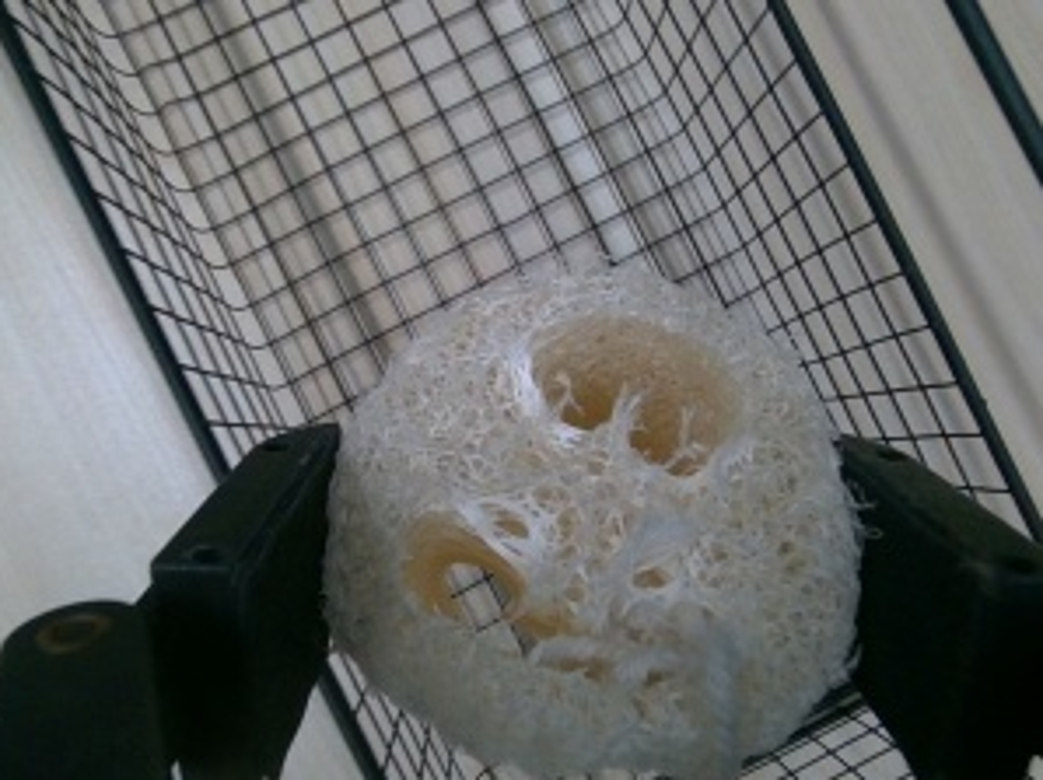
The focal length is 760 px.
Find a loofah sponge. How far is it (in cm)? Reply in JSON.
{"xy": [593, 547], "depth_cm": 7.7}
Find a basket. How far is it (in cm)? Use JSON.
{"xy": [341, 159], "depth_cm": 22.9}
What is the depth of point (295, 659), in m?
0.079
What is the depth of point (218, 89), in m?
0.228
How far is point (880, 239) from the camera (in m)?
0.235
